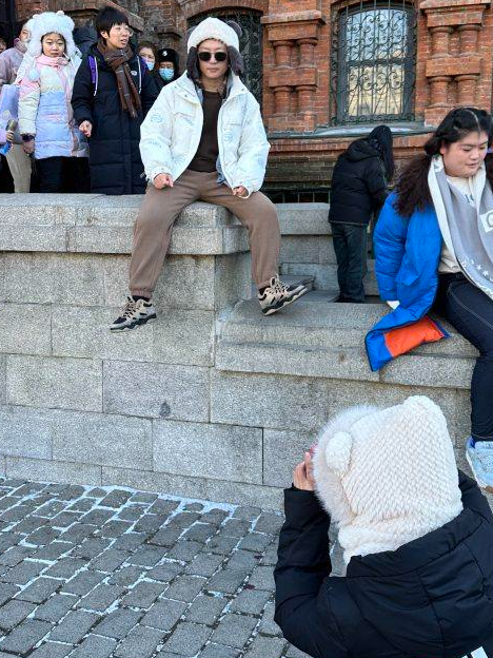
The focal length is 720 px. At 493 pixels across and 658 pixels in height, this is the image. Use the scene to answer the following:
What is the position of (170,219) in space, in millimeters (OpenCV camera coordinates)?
(-433, -620, 4069)

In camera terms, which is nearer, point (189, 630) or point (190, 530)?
point (189, 630)

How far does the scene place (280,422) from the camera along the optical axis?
13.7 feet

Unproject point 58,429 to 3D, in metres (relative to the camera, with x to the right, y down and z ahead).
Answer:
(-1.20, 0.64, 4.67)

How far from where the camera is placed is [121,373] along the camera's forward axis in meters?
4.46

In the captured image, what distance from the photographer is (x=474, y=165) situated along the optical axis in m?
3.61

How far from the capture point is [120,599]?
335 cm

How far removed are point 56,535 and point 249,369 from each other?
1.37m

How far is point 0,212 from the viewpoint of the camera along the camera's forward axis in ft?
14.9

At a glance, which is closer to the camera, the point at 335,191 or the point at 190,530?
the point at 190,530

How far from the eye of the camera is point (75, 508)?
4.31 metres

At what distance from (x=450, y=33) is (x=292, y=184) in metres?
3.49

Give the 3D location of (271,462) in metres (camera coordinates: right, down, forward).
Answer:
(0.14, 0.76, 4.23)

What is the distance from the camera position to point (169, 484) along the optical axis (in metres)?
4.47

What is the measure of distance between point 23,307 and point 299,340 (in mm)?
1815

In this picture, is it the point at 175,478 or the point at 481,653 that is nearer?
the point at 481,653

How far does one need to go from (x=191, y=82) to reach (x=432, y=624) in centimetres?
348

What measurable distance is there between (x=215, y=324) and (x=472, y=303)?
1.44 metres

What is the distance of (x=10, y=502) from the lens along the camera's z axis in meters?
4.42

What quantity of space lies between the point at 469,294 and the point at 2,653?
2.66 m

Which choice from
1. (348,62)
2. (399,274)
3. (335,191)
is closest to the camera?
(399,274)

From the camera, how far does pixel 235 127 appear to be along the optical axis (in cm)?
423

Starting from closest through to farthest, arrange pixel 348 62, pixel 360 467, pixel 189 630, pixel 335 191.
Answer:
pixel 360 467 → pixel 189 630 → pixel 335 191 → pixel 348 62
